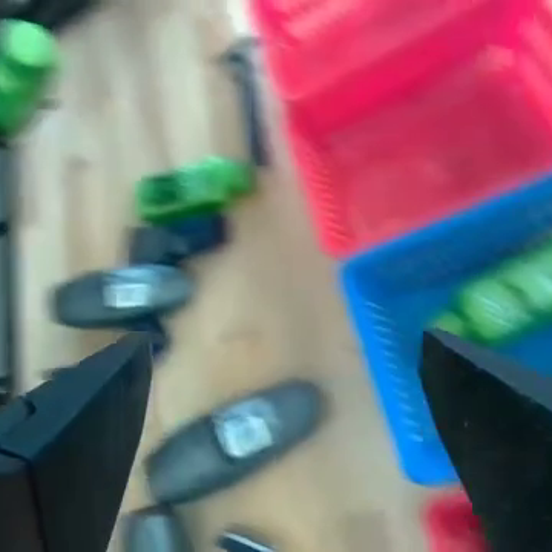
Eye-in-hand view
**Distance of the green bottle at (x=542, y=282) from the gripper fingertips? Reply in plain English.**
Straight-line range from the fingertips to the green bottle at (x=542, y=282): 187 mm.

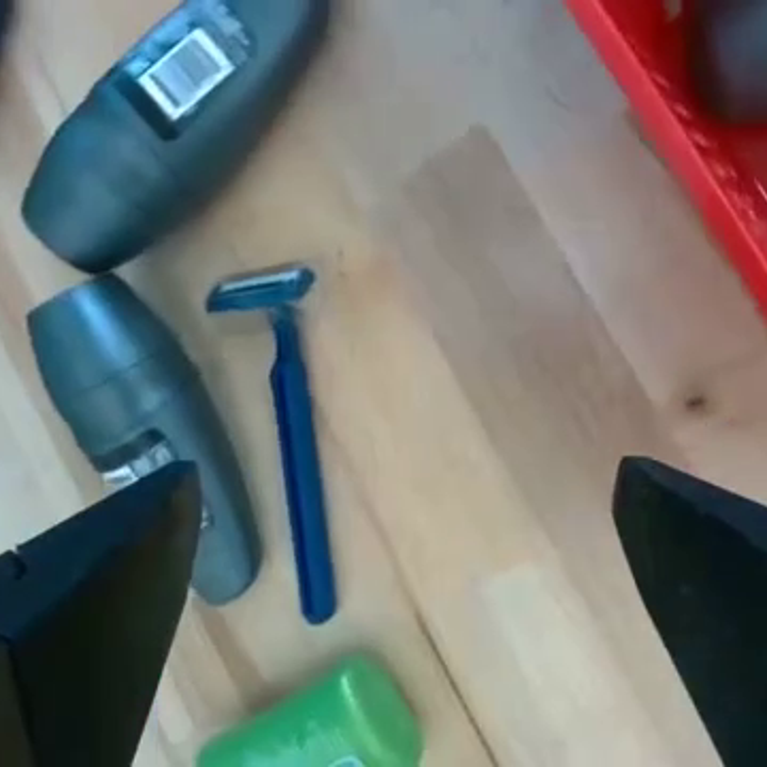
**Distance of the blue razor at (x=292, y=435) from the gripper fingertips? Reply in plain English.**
Straight-line range from the fingertips to the blue razor at (x=292, y=435): 118 mm.

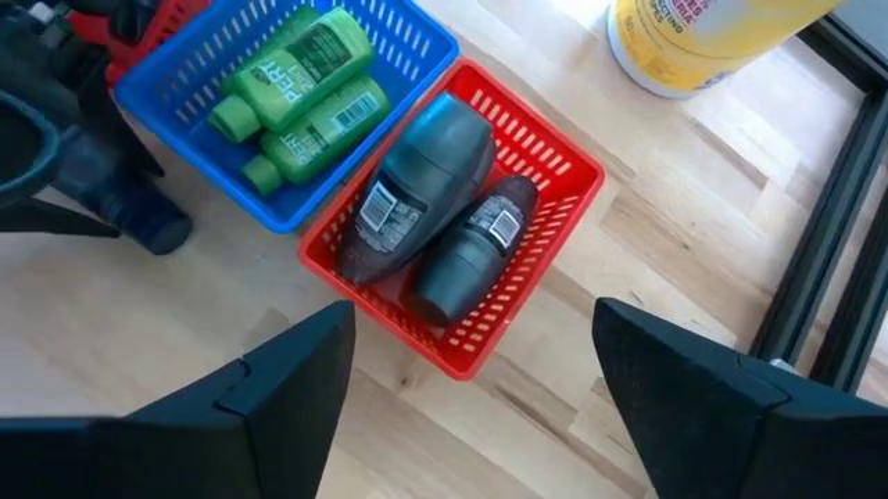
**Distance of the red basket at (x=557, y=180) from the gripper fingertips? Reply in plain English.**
Straight-line range from the fingertips to the red basket at (x=557, y=180): 209 mm.

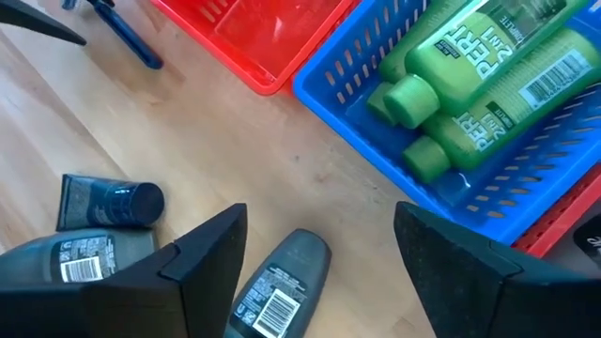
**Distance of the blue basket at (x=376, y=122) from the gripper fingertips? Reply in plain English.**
Straight-line range from the fingertips to the blue basket at (x=376, y=122): 96 mm.

